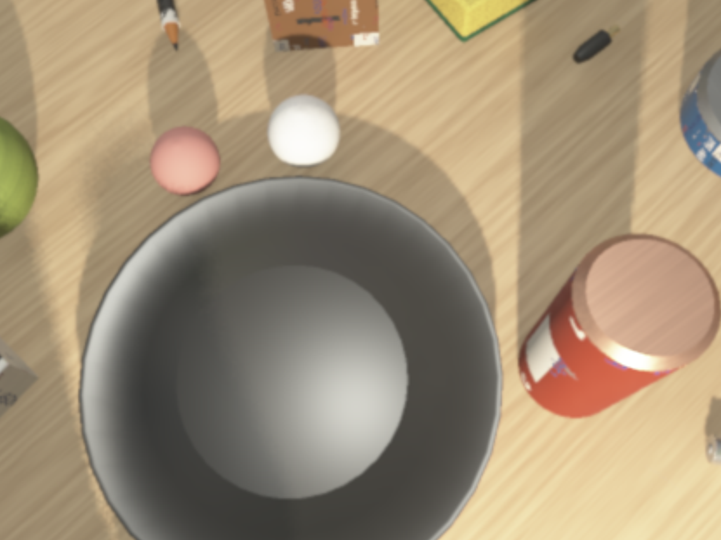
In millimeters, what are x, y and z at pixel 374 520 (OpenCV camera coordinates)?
(6, 122, 378)

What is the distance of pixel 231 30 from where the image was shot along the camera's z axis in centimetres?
48.9

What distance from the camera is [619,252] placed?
291mm

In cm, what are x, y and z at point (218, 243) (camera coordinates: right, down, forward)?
(-8.2, -1.5, 42.6)

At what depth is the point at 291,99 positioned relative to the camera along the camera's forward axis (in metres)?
0.427

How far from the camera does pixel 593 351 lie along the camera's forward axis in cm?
29.0

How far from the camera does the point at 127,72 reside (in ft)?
1.579

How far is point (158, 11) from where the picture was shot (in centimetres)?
48.6

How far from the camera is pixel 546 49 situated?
476 mm

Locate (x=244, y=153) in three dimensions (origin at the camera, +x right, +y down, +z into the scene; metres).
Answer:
(-0.072, -0.072, 0.459)

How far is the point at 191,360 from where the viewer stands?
41.5cm

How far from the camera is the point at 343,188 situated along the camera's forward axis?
0.423 metres
